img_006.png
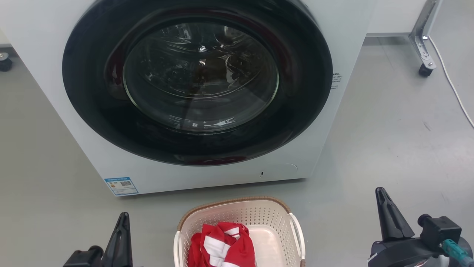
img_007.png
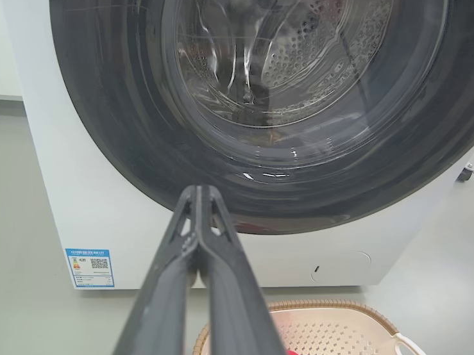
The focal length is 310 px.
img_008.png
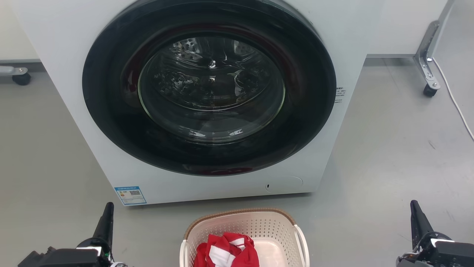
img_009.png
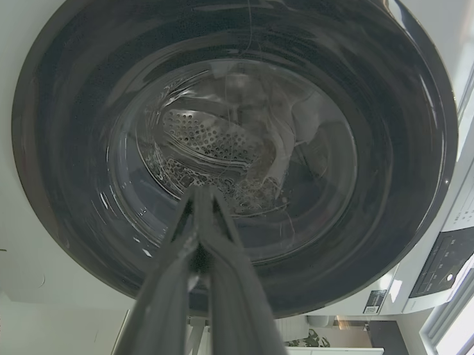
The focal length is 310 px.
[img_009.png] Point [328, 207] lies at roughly 42cm from the camera.
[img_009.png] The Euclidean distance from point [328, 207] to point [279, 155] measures 9cm.
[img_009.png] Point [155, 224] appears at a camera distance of 43cm.
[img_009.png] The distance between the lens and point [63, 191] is 37cm.
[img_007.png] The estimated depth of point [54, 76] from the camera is 30cm.
